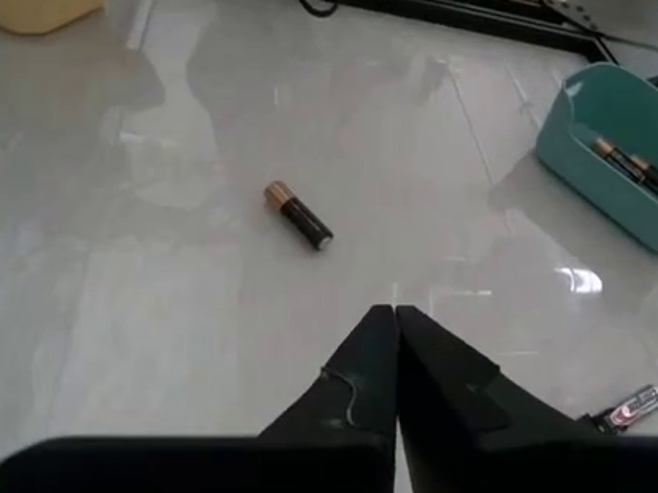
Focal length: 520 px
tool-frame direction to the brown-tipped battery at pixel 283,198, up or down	down
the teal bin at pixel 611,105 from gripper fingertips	409 millimeters
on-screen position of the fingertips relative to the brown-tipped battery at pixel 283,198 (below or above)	below
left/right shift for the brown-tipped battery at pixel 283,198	left 45 millimeters
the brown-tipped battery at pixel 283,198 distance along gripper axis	193 millimeters
